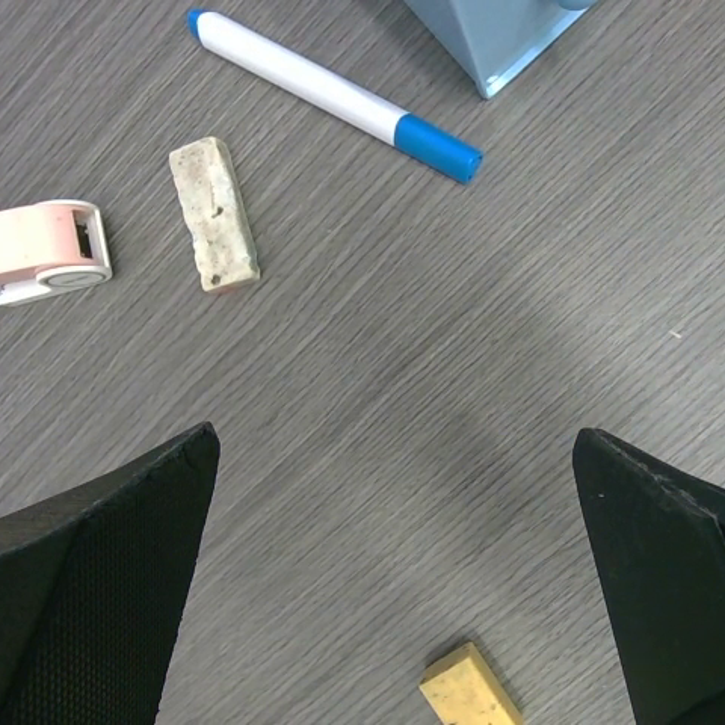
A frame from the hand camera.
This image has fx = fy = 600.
Looking at the image, how far left or right of the fingertips is the pale rough block at (x=204, y=177)? (in inches) No need to be exact. 3 in to the left.
Does the direction the gripper faces take it within 2 in of the blue-capped white pen? Answer yes or no. No.
Suppose you drive the end effector forward by 11 in. Would you still come up short of the blue-capped white pen? Answer yes or no. No.
Distance from the jaw tips to the pale rough block at (x=204, y=177) along the approach axis? (in inches) No need to be exact. Roughly 4 in.
The yellow block at (x=462, y=691) is to the right of the end effector, true? Answer yes or no. Yes.
